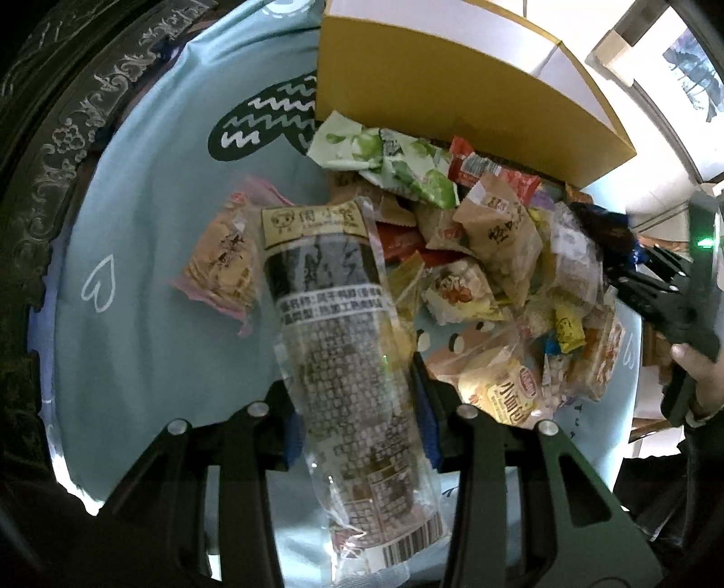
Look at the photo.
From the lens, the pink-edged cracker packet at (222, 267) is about 0.156 m away.
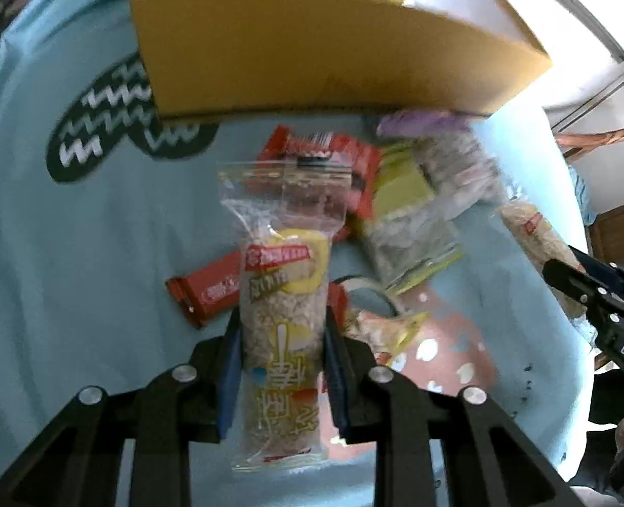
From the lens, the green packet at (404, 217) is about 0.214 m away.
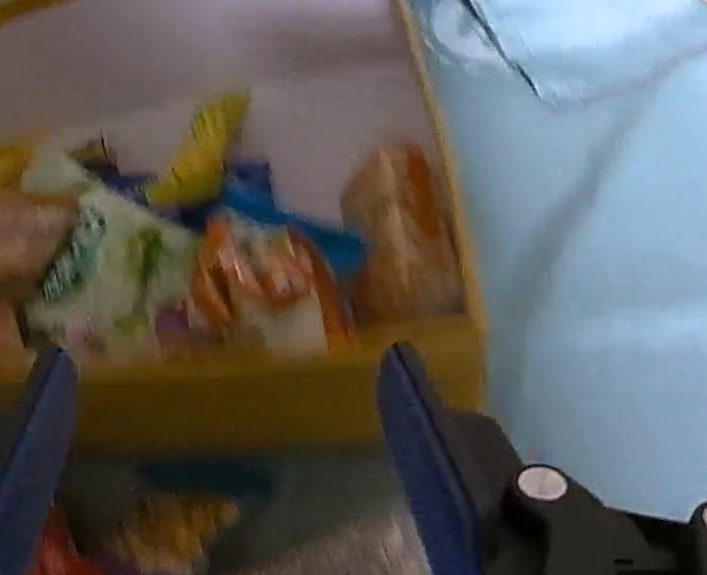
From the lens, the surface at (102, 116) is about 0.386 m away.
